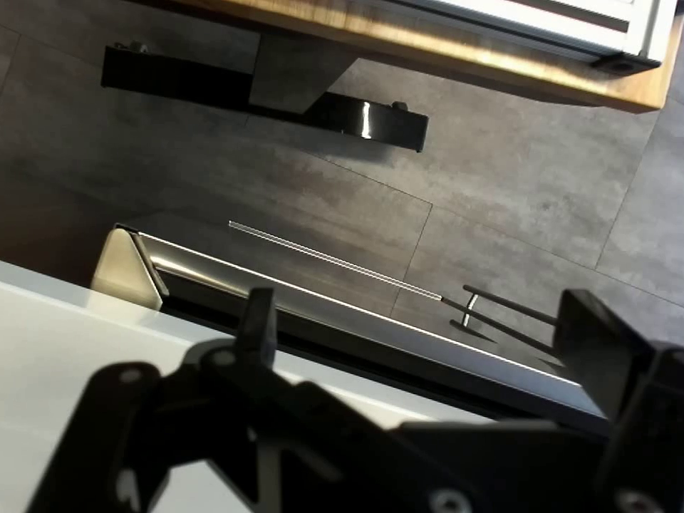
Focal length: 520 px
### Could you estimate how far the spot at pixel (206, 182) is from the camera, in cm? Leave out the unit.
106.1

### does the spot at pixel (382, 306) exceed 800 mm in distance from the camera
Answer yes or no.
yes

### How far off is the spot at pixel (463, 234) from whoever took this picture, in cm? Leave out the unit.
120.1

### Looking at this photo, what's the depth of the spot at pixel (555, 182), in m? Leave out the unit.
1.231

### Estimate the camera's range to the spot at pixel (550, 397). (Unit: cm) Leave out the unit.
39.2

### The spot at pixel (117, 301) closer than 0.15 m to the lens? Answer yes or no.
no

